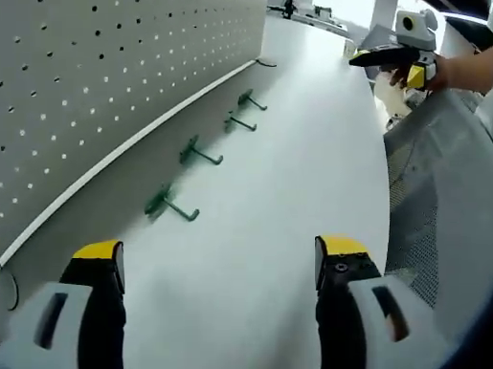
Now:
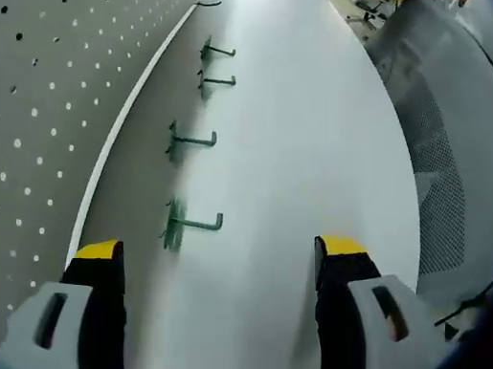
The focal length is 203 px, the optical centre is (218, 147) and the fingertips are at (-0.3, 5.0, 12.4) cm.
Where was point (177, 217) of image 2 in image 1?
[166, 198]
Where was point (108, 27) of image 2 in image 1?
[165, 55]
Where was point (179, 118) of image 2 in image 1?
[201, 136]
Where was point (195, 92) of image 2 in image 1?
[221, 124]
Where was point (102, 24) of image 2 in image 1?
[161, 51]
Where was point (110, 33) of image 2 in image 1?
[164, 61]
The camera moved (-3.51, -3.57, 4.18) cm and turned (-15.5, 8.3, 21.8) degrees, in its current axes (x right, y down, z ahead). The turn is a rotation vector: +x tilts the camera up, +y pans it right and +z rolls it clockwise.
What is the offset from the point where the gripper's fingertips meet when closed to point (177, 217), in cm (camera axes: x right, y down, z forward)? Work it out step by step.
Match in image 1: (166, 198)
Lens distortion: small
With the camera's turn undone = (166, 198) rotated by (15.5, -8.3, -21.8) degrees = (150, 165)
Shift in y = 165 − 217 = -52 px
Pixels from centre = 165 − 147 = 18 px
Depth = (focal length × move down − pixels from centre × move ahead) ÷ shift = (203 × (-3.57) − 18 × 4.18) ÷ (-52) = (-724.71 − 75.24) ÷ (-52) = -799.95 ÷ (-52) = 15.4 cm
Right of the camera ≈ -3.3 cm
Down from the camera ≈ 5.5 cm
Offset = (right, down, depth) − fingertips = (-3.3, 5.5, 15.4) − (-0.3, 5.0, 12.4) = (-3.0, 0.5, 3.0) cm
Is that point where the fingertips would close? no
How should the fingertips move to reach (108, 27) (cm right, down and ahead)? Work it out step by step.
Match in image 1: (165, 55)
Lens distortion: too large to triangulate
Depth ≈ 15.8 cm
Right of the camera ≈ -11.2 cm
Down from the camera ≈ -12.4 cm
Offset = (right, down, depth) − fingertips = (-11.2, -12.4, 15.8) − (-0.3, 5.0, 12.4) = (-10.9, -17.4, 3.4) cm
Is that point where the fingertips would close? no
